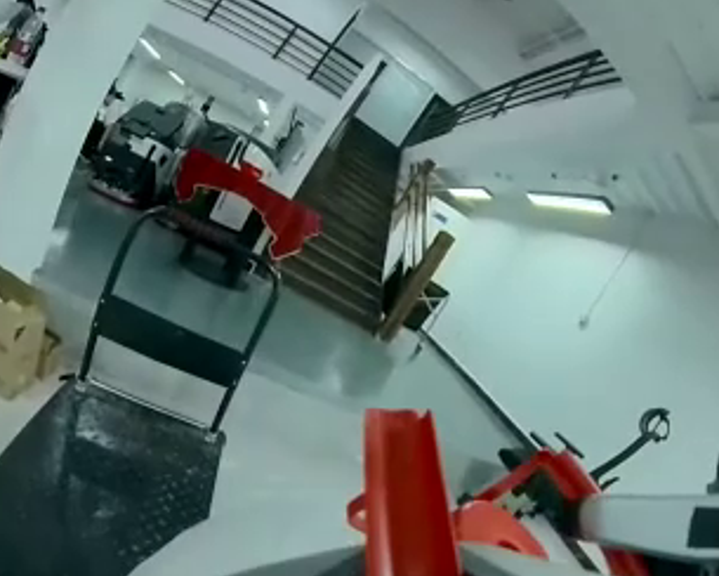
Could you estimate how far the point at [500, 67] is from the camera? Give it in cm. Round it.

Looks like 629 centimeters.

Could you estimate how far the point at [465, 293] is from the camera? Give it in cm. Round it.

Looks like 493 centimeters.

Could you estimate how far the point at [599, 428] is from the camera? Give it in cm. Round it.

Looks like 223 centimeters.

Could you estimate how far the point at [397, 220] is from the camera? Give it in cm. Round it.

Looks like 531 centimeters.

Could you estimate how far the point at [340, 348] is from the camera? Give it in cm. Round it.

Looks like 265 centimeters.

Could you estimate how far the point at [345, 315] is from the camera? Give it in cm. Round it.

Looks like 362 centimeters.

